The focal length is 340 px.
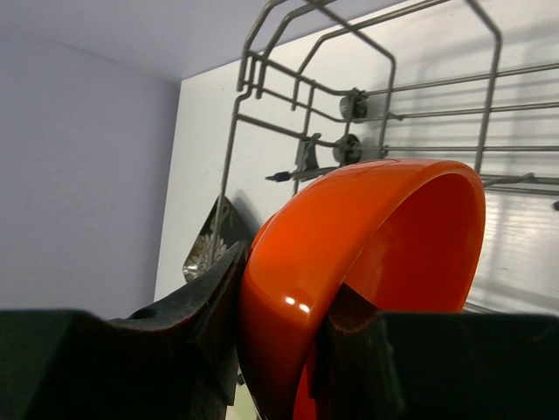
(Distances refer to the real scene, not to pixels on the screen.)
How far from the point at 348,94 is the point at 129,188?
0.596 m

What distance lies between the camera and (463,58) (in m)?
0.300

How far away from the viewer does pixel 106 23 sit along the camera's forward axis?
52.6 cm

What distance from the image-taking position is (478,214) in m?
0.153

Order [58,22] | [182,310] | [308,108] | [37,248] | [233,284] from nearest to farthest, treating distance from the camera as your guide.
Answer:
[182,310] → [233,284] → [308,108] → [58,22] → [37,248]

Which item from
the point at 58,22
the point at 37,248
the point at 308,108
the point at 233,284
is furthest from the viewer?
the point at 37,248

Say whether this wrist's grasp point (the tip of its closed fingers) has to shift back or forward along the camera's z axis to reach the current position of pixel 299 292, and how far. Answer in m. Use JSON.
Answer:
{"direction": "back", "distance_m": 0.068}

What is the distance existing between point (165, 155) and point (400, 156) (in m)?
0.624

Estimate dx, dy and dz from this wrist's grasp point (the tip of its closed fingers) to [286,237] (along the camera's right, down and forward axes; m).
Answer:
(0.006, -0.011, -0.060)

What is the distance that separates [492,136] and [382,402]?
30.2 cm

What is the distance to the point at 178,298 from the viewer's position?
8.5 centimetres

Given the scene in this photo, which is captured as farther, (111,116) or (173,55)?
(111,116)

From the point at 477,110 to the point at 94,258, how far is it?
75.9 centimetres

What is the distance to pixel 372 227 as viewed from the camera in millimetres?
78

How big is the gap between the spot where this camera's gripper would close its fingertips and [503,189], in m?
0.199

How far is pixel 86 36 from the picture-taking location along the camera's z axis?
0.595 metres

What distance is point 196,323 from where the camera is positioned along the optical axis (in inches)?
2.70

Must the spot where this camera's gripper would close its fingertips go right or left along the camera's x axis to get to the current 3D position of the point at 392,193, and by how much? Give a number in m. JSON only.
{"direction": "right", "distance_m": 0.031}

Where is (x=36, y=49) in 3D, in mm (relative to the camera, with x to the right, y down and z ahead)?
(-468, -297, 634)

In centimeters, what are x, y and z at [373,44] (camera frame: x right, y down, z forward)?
(7.6, -14.2, 29.5)

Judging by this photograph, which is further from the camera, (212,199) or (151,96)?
(151,96)

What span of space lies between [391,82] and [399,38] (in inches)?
2.82

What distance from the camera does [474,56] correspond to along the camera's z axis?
0.292 metres

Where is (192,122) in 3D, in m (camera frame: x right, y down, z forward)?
(-0.195, -0.178, 0.710)

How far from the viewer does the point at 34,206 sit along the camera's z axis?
66.0 centimetres

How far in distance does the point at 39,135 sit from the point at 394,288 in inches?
29.14

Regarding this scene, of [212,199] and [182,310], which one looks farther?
[212,199]
